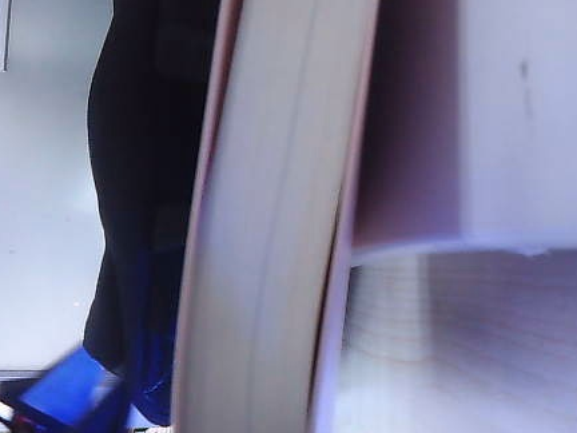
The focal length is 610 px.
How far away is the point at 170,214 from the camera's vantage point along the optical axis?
295 millimetres

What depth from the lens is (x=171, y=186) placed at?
30.0cm

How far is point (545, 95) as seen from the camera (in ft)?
0.285

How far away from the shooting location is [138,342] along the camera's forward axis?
0.301 m

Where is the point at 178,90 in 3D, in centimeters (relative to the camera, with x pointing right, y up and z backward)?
(-5.6, 6.4, -31.1)

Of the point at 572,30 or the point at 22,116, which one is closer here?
the point at 572,30

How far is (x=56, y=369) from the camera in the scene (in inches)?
16.75

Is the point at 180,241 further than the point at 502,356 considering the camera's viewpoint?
Yes

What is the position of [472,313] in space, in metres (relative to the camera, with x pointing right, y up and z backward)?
(0.072, -0.038, -0.236)

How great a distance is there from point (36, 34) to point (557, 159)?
80.3cm

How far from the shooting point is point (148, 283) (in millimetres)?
295

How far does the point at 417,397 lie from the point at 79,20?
677 mm

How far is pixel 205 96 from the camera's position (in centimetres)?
31.2

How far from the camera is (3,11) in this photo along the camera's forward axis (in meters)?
0.757

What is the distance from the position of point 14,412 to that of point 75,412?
0.126 feet

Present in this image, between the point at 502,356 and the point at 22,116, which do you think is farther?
the point at 22,116

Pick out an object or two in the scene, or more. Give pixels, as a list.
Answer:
- book (267, 234)
